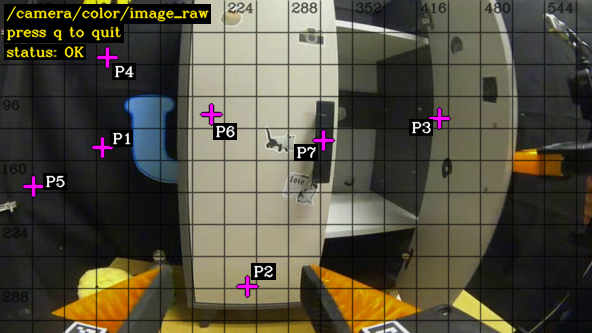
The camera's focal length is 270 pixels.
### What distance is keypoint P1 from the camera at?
26.7 inches

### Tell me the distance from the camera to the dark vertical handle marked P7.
16.5 inches

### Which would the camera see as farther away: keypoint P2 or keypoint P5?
Keypoint P5

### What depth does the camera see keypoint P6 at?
15.7 inches

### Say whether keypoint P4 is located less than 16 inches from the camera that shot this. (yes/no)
No

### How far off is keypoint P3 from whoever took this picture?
20.0 inches

